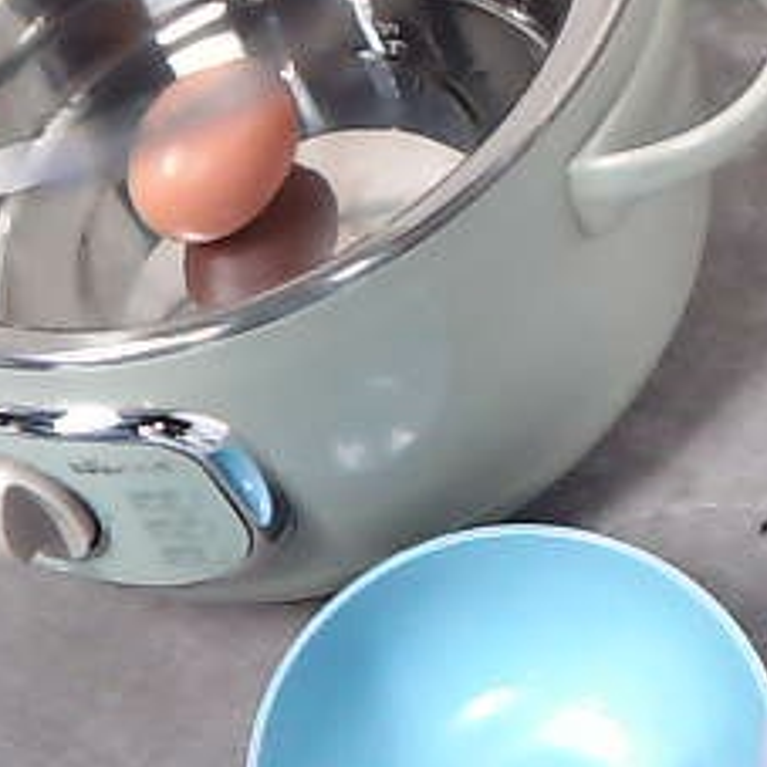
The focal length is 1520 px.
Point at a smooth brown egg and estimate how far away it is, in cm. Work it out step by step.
Position in the image: (285, 241)
Edge pixels: (193, 299), (332, 196)
Size in pixels = sqrt((332 - 193)^2 + (299 - 196)^2) = 173 px
Real size: about 5.1 cm
Depth = focal length * real size / size in pixels = 1520 * 5.1 / 173 = 44.8 cm
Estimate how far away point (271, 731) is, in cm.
37.9
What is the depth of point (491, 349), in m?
0.35
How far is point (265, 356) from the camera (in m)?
0.33
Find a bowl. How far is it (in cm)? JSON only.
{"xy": [511, 731], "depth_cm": 39.1}
